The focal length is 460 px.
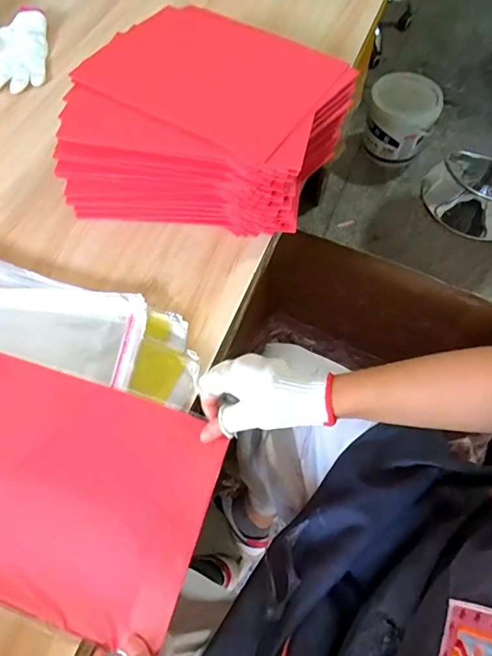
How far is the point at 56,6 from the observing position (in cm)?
83.4

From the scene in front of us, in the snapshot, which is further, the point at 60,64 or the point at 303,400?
the point at 60,64

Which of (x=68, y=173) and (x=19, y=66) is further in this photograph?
(x=19, y=66)

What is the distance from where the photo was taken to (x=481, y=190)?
1588mm

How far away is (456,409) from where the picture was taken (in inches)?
16.89

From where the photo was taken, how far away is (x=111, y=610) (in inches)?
16.50

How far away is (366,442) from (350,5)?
31.48 inches

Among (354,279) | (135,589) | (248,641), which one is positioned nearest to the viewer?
(135,589)

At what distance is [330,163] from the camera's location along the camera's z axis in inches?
65.41

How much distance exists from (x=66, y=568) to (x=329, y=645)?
0.252 metres

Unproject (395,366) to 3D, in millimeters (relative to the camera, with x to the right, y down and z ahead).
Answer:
(141, 36, 445)

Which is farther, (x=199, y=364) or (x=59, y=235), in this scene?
(x=59, y=235)

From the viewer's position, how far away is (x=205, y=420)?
0.485m

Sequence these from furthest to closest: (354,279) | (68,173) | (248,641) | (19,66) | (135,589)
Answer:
(354,279) → (19,66) → (68,173) → (248,641) → (135,589)

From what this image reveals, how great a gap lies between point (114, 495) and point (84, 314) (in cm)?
20.2

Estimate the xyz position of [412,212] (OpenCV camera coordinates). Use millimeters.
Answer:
(557, -387, 1546)

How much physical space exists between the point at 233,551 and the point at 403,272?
669 mm

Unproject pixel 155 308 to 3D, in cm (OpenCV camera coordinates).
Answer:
(-11.0, -2.4, 55.9)

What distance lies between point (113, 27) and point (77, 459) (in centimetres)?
73.5

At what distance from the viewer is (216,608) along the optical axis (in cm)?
56.2

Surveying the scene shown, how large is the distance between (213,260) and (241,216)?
0.065 meters

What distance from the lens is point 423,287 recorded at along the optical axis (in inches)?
38.57

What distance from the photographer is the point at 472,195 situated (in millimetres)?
1560
